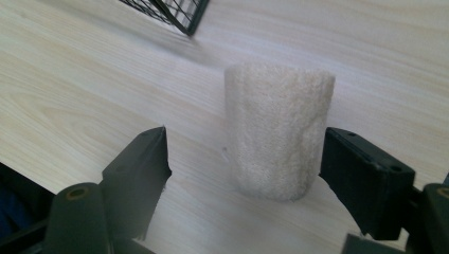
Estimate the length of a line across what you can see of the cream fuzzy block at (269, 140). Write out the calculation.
Physical span: about 7.3 cm
Edges: (262, 196), (281, 65)
Span in pixels = sqrt((281 - 262)^2 + (196 - 65)^2) = 132 px
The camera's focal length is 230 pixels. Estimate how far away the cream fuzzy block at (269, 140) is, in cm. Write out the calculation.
Distance from the camera = focal length * physical span / span in pixels = 230 * 7.3 / 132 = 12.7 cm
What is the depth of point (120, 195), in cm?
6.6
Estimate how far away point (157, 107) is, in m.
0.204
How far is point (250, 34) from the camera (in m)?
0.188
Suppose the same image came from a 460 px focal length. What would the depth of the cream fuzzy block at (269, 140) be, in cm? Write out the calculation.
Distance from the camera = focal length * physical span / span in pixels = 460 * 7.3 / 132 = 25.4 cm
